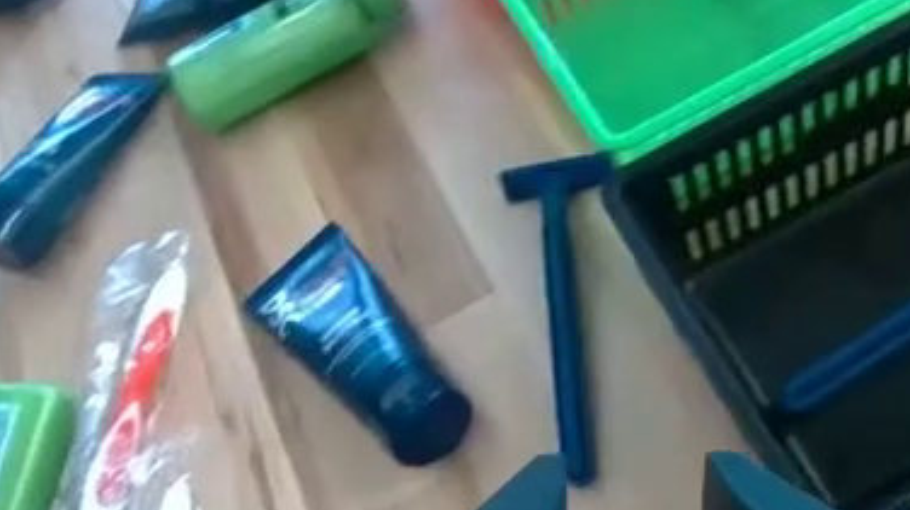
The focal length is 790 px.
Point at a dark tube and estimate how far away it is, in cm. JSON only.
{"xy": [323, 305], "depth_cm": 26.2}
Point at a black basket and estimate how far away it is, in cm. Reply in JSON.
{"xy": [843, 189], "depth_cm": 24.6}
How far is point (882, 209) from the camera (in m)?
0.24
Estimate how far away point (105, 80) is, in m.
0.34
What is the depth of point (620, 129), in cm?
27.5
